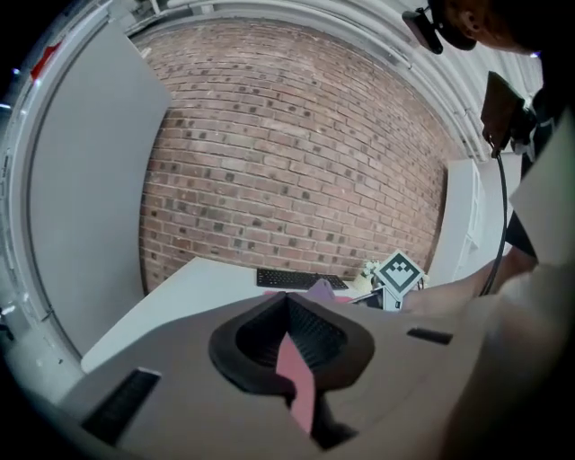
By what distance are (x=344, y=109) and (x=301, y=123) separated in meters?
0.29

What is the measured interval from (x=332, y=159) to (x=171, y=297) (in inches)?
33.60

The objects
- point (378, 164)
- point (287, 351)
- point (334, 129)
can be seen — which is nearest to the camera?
point (287, 351)

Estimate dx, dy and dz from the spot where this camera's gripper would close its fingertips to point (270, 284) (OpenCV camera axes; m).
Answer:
(-0.060, 0.170, 0.402)

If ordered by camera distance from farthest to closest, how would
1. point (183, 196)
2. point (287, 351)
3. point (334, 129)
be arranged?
point (334, 129)
point (183, 196)
point (287, 351)

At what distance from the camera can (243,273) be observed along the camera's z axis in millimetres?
568

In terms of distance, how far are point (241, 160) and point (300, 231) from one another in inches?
16.95

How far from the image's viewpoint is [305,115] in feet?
1.80

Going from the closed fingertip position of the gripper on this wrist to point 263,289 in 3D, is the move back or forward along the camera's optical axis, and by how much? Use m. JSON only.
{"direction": "forward", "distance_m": 0.378}

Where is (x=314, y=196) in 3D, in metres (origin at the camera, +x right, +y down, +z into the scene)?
(0.149, -0.154, 0.631)

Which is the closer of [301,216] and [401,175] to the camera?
[301,216]

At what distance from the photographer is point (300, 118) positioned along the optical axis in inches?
21.59

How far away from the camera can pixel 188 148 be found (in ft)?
1.64

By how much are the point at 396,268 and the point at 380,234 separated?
2.267 feet

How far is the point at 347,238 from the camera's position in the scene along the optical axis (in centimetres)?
70.1

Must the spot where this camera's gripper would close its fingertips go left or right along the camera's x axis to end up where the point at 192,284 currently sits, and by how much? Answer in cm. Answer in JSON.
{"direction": "left", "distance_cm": 32.3}

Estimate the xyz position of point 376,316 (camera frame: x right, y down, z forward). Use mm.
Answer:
(54, 51, 61)

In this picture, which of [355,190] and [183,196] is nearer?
[183,196]

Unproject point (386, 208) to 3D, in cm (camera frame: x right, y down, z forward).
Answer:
(63.4, -11.9, 71.1)

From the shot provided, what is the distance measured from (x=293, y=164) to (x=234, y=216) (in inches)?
14.28

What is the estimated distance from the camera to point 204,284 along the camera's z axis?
417mm

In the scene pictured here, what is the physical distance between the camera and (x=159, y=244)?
54.9 centimetres

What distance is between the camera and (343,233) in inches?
27.22

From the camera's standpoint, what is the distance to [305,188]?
24.30 inches

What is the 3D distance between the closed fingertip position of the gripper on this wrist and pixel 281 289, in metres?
0.45

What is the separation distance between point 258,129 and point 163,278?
0.92 m

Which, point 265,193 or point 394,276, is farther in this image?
point 265,193
